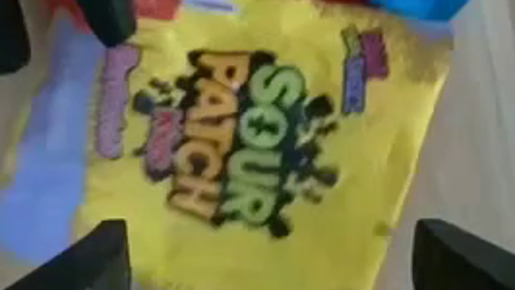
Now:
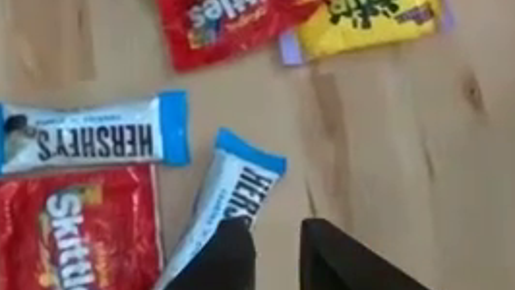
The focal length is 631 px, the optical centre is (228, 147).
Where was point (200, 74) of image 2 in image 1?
out of view
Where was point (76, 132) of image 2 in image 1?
out of view
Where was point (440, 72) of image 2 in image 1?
out of view
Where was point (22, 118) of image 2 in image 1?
out of view
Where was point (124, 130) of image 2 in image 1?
out of view
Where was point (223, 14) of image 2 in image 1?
out of view
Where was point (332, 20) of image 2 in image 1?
out of view
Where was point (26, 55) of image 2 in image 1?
out of view
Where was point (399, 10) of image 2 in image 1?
out of view
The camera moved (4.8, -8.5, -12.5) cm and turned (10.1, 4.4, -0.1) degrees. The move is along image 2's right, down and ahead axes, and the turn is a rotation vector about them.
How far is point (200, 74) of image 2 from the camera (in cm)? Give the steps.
Match in image 1: out of view, so can't triangulate
Depth by eye ~ 29.6 cm
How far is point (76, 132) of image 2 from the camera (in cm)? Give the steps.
Match in image 1: out of view, so can't triangulate
Depth by eye ~ 27.4 cm
